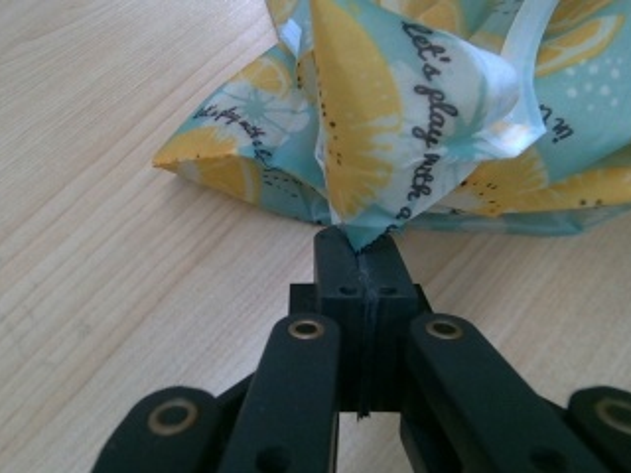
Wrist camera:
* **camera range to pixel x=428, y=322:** 7.5 centimetres
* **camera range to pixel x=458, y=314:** 13.7 centimetres
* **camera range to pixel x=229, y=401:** 6.7 centimetres
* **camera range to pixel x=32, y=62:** 21.9 centimetres
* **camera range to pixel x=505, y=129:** 9.6 centimetres
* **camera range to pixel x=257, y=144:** 14.4 centimetres
